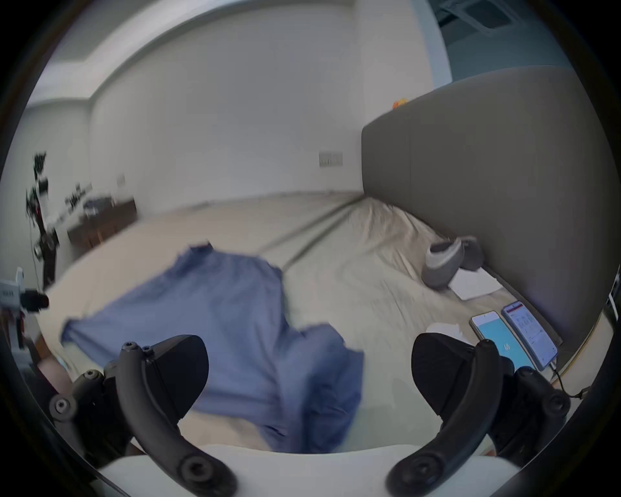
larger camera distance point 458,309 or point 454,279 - point 454,279
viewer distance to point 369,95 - 40 inches
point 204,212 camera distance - 43 inches
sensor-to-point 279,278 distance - 14 inches
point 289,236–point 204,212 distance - 33 inches
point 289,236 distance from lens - 23 inches
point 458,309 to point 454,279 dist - 3 inches
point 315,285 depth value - 14 inches
